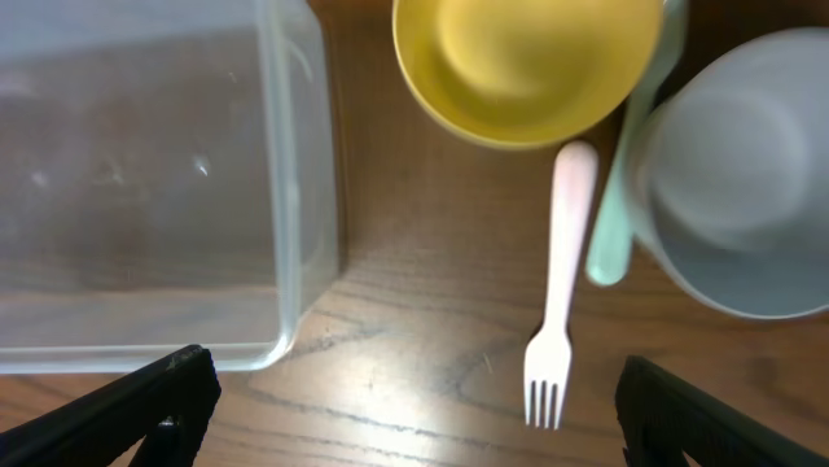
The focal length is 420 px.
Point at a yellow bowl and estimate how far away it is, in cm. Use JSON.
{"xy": [526, 65], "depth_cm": 23.0}
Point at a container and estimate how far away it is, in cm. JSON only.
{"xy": [154, 195], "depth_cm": 26.9}
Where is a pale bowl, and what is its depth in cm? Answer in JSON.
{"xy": [744, 182], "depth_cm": 21.9}
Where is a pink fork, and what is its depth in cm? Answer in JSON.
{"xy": [558, 286], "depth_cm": 23.4}
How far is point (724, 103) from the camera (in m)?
0.213
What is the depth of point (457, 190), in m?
0.244
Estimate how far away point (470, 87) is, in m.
0.236
